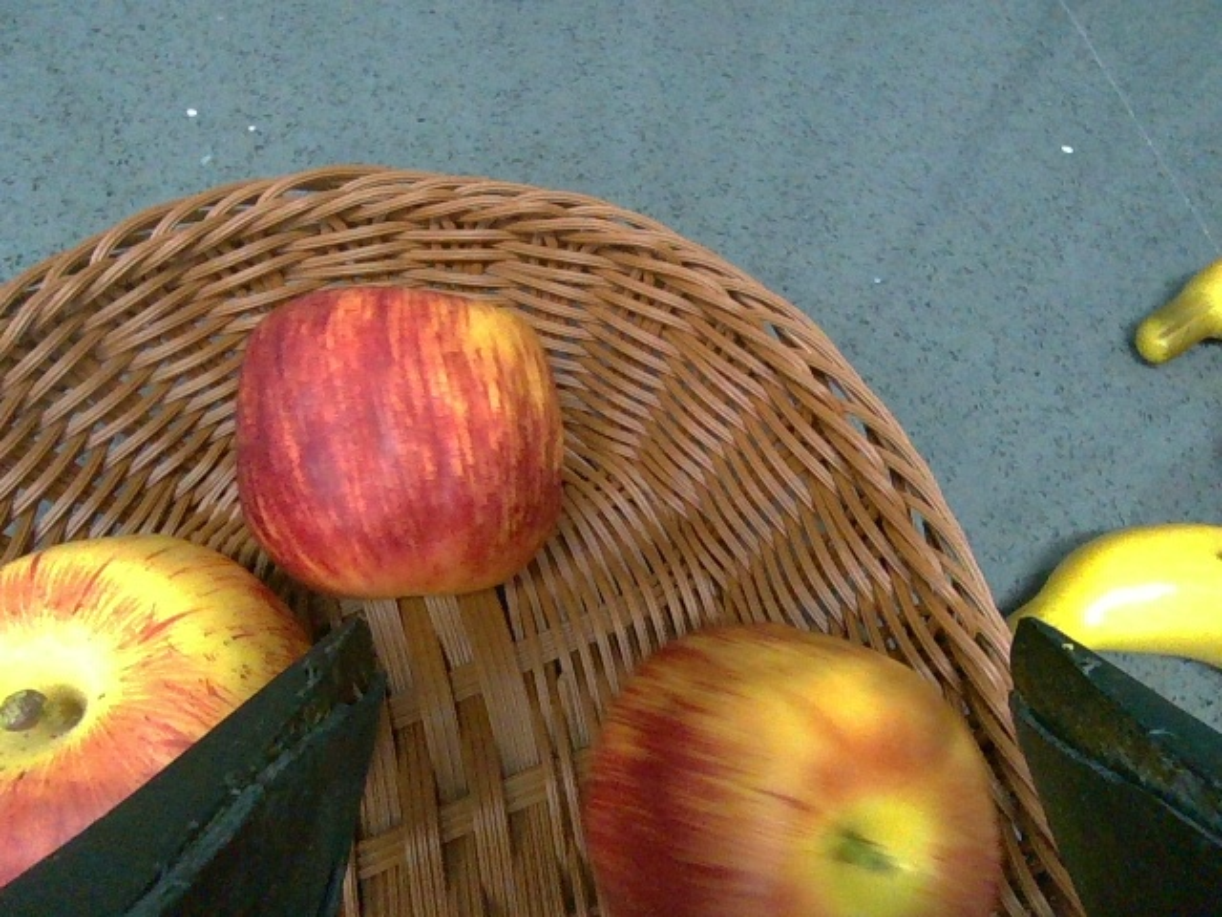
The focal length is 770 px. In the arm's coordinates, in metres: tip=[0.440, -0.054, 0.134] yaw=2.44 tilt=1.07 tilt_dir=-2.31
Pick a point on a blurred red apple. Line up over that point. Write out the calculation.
Blurred red apple: pixel (791, 784)
Spot straight below the gripper: (636, 706)
Error right in the image ~ 0.021 m
Error up in the image ~ -0.015 m
Image right, in the arm's axes = (cos(yaw), sin(yaw)) = (cos(2.44), sin(2.44)) = (-0.764, 0.645)
Image up, in the arm's axes = (-sin(yaw), cos(yaw)) = (-0.645, -0.764)
Move = error right * image right + error up * image up = 0.021 * (-0.764, 0.645) + (-0.015) * (-0.645, -0.764) = (-0.006, 0.025) m
Target = tip + move = (0.440, -0.054) + (-0.006, 0.025) = (0.434, -0.029) m
Distance to move = sqrt((-0.006)**2 + 0.025**2) = 0.026 m
Lined up before moving (within 0.02 m)? 0.026 >= 0.02, so no
